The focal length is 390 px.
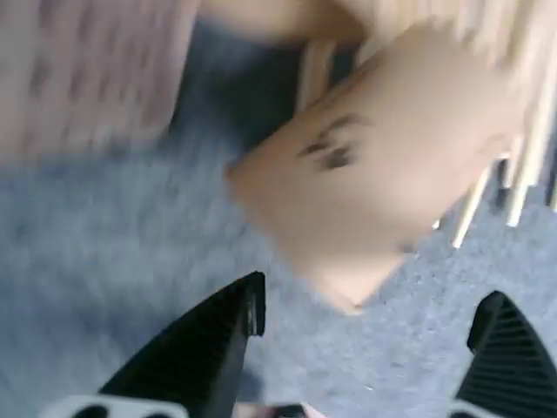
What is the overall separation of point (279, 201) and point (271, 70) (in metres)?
0.09

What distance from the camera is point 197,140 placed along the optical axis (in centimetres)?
17.8

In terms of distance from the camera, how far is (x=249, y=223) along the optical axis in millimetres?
189

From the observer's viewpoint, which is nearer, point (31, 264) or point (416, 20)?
point (416, 20)

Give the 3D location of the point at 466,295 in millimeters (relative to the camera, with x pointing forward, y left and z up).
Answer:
(199, -90, -44)

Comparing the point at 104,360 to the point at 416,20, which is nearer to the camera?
the point at 416,20

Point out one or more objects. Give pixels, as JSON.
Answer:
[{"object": "basket", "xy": [87, 78]}]

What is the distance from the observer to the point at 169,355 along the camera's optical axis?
0.09 metres

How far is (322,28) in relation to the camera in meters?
0.16

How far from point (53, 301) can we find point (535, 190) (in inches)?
9.54

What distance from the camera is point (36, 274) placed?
196 millimetres

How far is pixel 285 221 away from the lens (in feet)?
0.34

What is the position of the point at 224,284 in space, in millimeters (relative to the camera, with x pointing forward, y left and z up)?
(198, 33, -38)

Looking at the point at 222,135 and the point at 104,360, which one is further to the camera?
the point at 104,360

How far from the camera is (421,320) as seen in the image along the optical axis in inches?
8.01

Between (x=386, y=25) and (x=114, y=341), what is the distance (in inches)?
7.90

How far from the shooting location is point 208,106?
17.4cm

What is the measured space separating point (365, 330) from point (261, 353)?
2.20 inches
